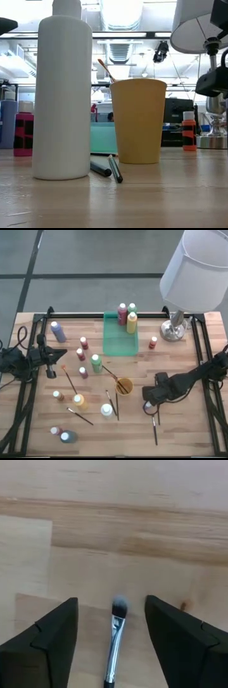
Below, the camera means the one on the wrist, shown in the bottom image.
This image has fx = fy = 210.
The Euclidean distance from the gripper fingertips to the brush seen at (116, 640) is 0.7 inches.
